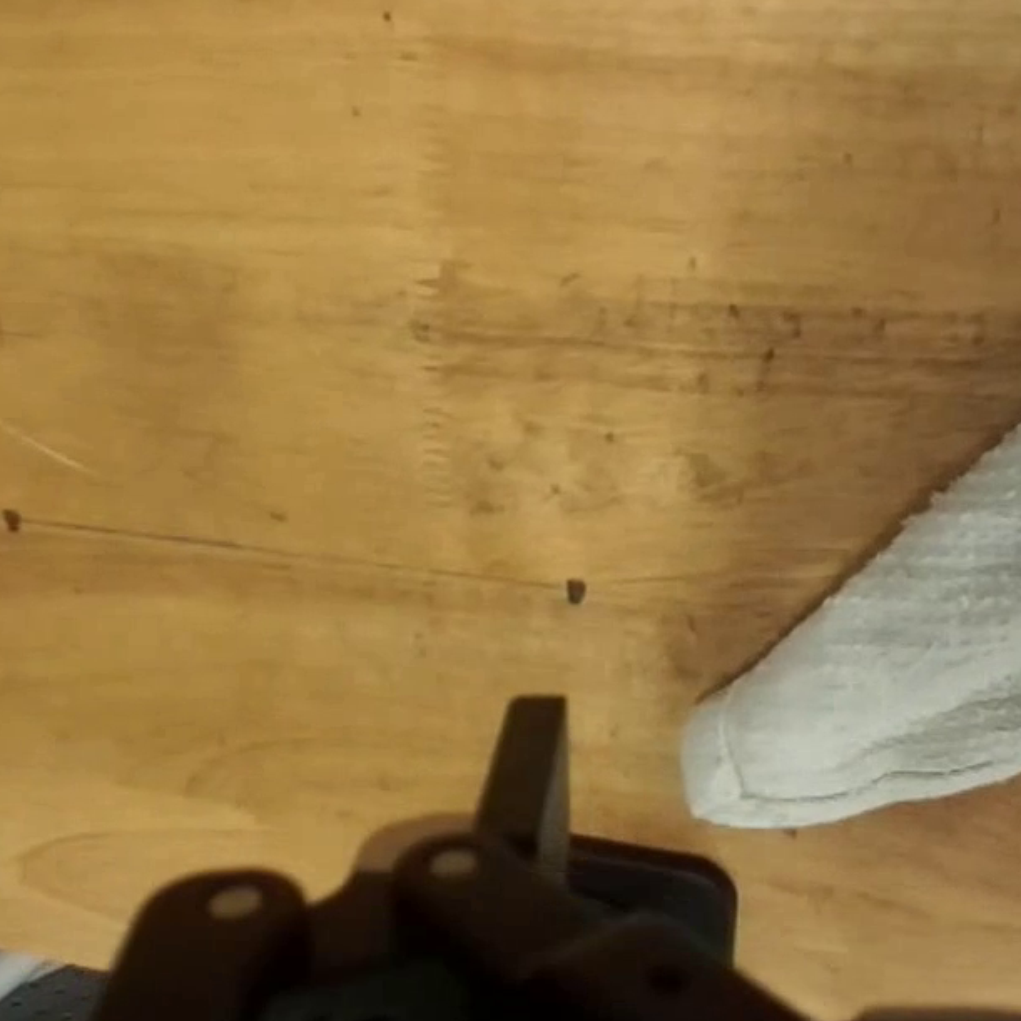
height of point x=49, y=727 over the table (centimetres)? 0.0
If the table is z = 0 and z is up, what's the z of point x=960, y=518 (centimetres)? 1.7
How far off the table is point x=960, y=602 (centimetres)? 1.7
